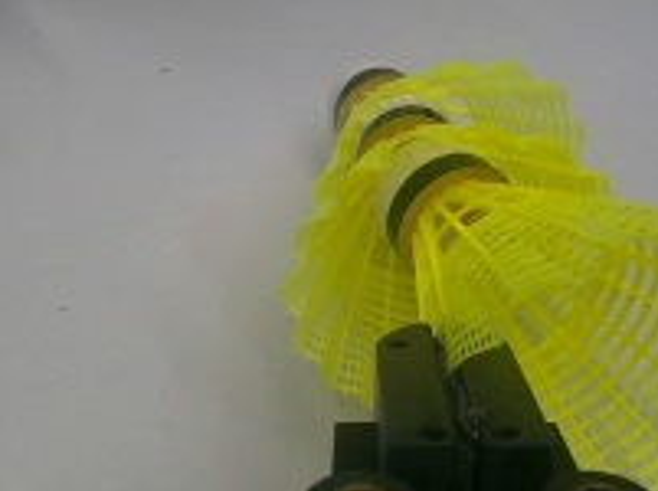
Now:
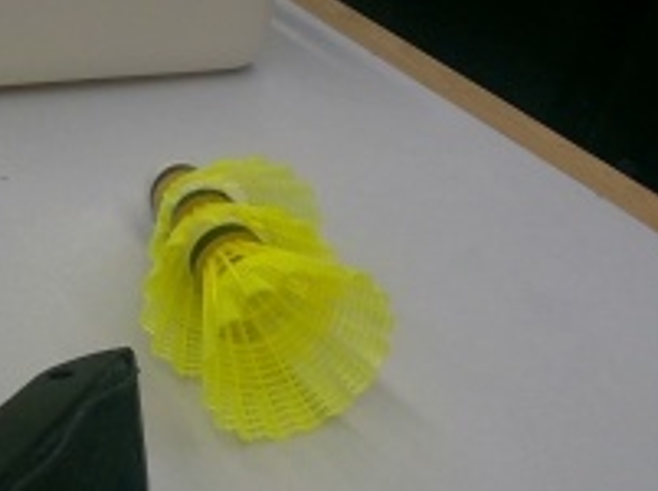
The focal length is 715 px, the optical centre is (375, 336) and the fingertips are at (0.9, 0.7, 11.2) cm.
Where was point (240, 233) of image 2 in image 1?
[473, 170]
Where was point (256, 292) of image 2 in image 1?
[519, 272]
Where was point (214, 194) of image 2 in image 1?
[425, 114]
